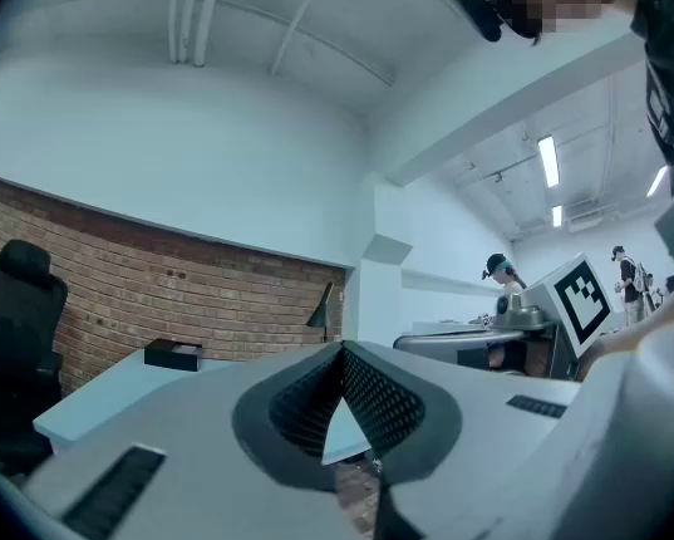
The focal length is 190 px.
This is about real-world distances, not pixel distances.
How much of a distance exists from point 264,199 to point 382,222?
0.765 metres

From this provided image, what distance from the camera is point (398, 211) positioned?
4.350ft

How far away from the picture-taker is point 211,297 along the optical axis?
3.078 ft

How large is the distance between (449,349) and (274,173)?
125.7 cm

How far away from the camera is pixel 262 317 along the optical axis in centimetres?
107.4

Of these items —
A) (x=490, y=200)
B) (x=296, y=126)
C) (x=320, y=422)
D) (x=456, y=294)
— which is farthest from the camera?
(x=490, y=200)

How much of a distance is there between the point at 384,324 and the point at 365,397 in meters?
1.294

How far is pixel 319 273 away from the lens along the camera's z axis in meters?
1.306

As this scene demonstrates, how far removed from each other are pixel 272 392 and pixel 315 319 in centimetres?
92.7

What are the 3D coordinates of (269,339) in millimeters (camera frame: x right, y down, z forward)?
(-399, 418, 1071)

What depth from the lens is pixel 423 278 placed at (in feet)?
6.178

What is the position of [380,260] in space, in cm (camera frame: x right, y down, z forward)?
(31.9, -6.6, 134.8)

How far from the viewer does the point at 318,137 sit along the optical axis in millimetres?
1294

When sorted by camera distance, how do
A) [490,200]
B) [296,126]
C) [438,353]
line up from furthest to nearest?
[490,200]
[296,126]
[438,353]

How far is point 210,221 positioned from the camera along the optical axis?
857 mm

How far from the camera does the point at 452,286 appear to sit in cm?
220.5

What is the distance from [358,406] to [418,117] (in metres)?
1.644

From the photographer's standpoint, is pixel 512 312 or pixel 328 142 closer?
pixel 512 312

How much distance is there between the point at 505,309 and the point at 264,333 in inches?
44.81

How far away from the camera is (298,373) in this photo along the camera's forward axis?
0.242ft

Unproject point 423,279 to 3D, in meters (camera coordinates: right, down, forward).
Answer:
(0.924, 0.114, 1.918)

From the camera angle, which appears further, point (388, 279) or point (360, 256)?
point (388, 279)

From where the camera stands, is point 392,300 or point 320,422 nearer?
point 320,422
